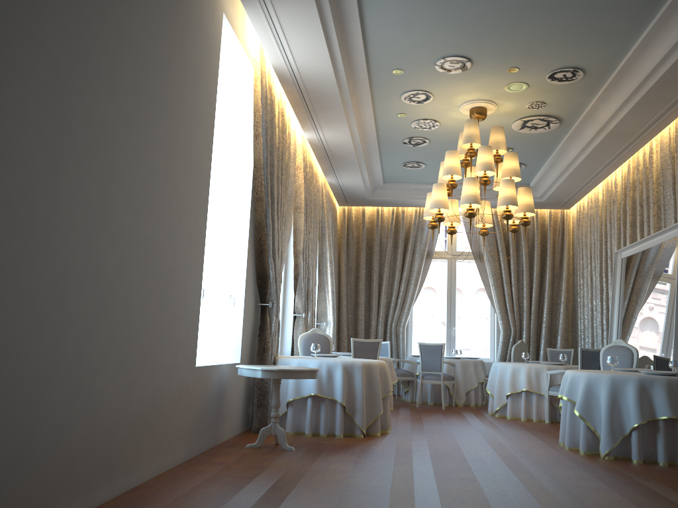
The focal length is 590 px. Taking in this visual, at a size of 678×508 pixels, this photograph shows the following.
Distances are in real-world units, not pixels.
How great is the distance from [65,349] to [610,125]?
7.42m

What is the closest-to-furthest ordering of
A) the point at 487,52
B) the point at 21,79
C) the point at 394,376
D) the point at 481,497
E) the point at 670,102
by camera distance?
1. the point at 21,79
2. the point at 481,497
3. the point at 487,52
4. the point at 670,102
5. the point at 394,376

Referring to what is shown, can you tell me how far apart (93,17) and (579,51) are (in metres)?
5.21

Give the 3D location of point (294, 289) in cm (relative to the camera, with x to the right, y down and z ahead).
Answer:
(-69, 56, 922)

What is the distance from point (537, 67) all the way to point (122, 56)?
500 cm

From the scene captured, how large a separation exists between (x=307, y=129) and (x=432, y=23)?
9.49 ft

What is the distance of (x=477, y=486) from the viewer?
4387 millimetres

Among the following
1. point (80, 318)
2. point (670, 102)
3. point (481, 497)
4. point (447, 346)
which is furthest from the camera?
point (447, 346)

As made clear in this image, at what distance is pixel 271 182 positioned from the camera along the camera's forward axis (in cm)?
694

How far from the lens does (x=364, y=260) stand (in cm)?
1282

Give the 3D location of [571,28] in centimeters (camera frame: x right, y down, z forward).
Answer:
(238, -232, 603)

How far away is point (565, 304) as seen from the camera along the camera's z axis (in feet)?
39.8

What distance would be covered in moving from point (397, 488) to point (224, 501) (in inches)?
50.0

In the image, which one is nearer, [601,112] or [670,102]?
[670,102]

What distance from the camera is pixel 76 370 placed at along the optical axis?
10.5ft

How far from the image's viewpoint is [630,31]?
6045 mm

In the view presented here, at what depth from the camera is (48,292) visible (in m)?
2.95

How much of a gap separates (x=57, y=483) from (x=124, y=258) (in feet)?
4.43

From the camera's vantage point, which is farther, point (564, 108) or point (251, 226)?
point (564, 108)

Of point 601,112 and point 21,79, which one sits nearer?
point 21,79

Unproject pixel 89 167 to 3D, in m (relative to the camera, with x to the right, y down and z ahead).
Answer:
(-1.40, -0.49, 3.30)

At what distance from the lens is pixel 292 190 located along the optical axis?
8.29 metres

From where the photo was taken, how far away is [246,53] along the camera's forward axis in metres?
6.34
